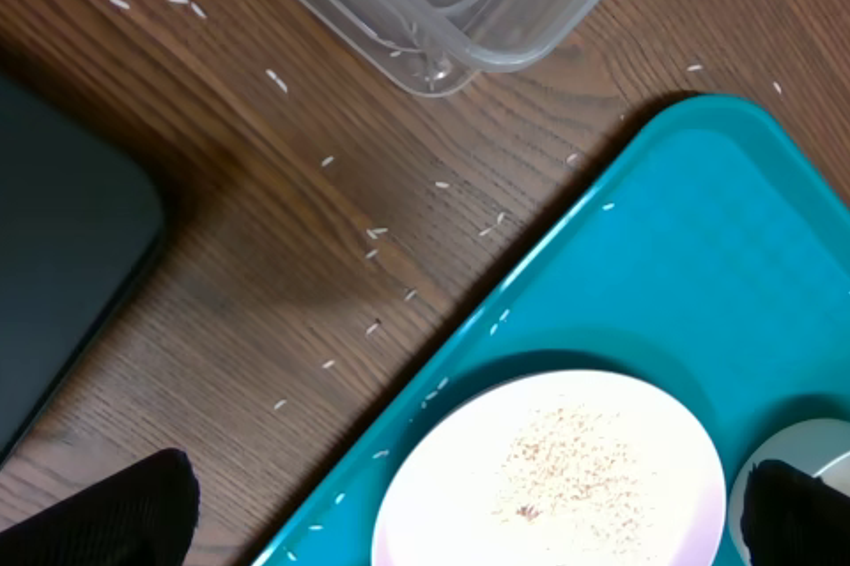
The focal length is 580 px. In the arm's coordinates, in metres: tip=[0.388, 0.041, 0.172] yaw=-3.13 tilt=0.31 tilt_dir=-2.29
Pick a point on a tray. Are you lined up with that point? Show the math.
Tray: pixel (709, 283)
Where the gripper would land: (388, 268)
Offset right in the image ≈ 0.164 m
Offset up in the image ≈ -0.014 m
Image right, in the arm's axes = (cos(yaw), sin(yaw)) = (cos(-3.13), sin(-3.13)) = (-1.000, -0.012)
Image up, in the arm's axes = (-sin(yaw), cos(yaw)) = (0.012, -1.000)
Move = offset right * image right + offset up * image up = 0.164 * (-1.000, -0.012) + (-0.014) * (0.012, -1.000) = (-0.164, 0.012) m
Target = tip + move = (0.388, 0.041) + (-0.164, 0.012) = (0.224, 0.053) m
Distance to move = sqrt((-0.164)^2 + 0.012^2) = 0.164 m
Lined up (within 0.02 m)? 0.164 >= 0.02, so no
